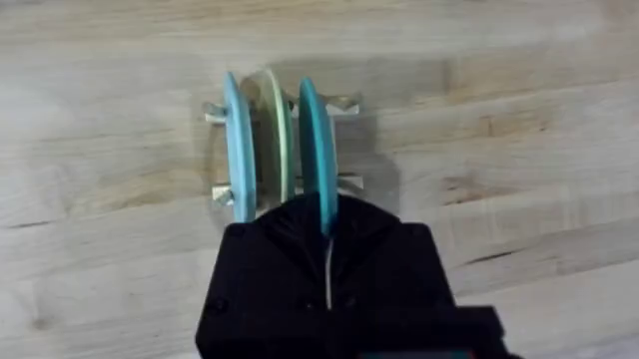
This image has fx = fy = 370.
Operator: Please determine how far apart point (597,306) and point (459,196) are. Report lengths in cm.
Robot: about 19.3 cm
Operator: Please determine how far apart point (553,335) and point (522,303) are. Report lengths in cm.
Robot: about 5.1 cm
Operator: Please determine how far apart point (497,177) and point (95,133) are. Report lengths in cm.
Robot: about 35.5 cm
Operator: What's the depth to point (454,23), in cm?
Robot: about 32.5 cm
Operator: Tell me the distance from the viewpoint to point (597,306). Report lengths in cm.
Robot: about 37.2 cm
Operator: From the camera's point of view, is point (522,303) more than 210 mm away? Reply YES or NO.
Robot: YES
